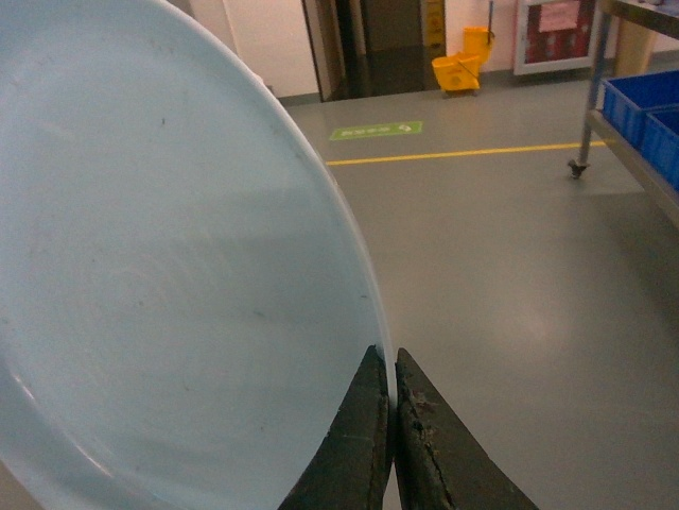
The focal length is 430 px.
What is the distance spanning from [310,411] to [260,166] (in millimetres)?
66

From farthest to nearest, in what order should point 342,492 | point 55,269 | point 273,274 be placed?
point 55,269
point 273,274
point 342,492

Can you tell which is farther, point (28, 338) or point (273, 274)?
point (28, 338)

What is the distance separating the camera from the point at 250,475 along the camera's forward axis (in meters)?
0.131

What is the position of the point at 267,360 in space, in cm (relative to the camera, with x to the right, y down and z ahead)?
(-2.2, 2.7, 11.8)

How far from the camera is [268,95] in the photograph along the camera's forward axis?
9.2 cm

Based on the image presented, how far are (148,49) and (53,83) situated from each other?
4.1 centimetres

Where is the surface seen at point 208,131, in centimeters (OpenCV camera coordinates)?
(-3.3, -3.2, 10.4)

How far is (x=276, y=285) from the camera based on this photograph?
10.9 centimetres

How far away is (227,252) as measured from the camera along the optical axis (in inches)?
4.47

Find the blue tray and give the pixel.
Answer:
[641, 104]

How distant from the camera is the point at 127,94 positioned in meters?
0.114

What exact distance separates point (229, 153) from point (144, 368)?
8.4cm

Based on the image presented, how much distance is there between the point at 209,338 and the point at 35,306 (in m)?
0.073

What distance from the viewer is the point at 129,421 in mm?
154

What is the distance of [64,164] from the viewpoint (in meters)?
0.132

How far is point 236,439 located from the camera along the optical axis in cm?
13.0

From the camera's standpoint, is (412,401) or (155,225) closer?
(412,401)
